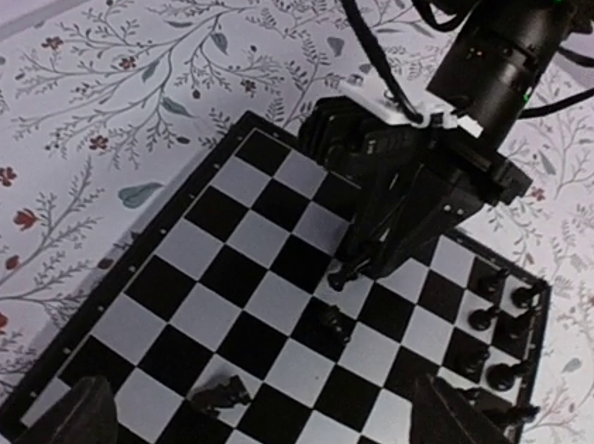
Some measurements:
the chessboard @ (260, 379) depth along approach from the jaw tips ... 11.1 cm
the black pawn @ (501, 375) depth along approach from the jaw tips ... 11.8 cm
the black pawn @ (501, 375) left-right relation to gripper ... right
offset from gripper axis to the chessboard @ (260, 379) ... left 0.1 cm, then down 13.0 cm
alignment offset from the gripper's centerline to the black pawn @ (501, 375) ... right 15.5 cm, then down 15.3 cm
